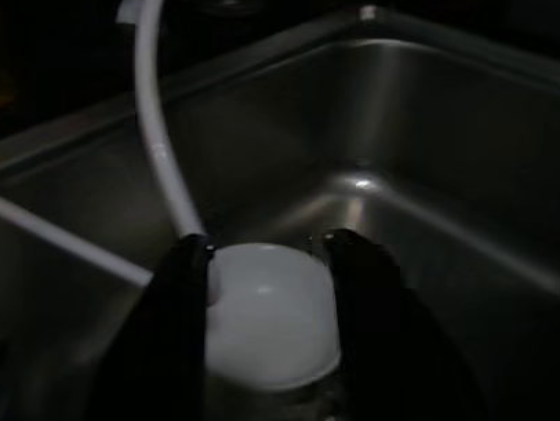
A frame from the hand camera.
<question>how far is it the surface at (519, 257) to the surface at (498, 145)
Answer in cm.</question>
<answer>11.2 cm</answer>
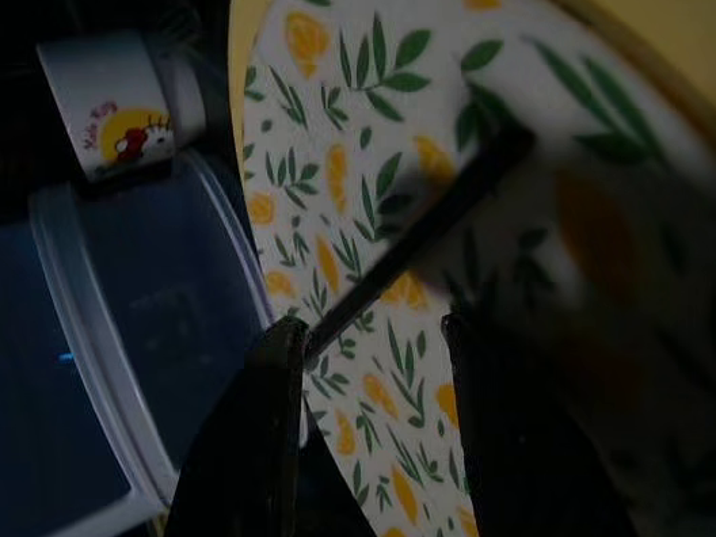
<question>how far is it the surface at (410, 398) to the surface at (704, 379)
Answer in cm.</question>
<answer>8.1 cm</answer>
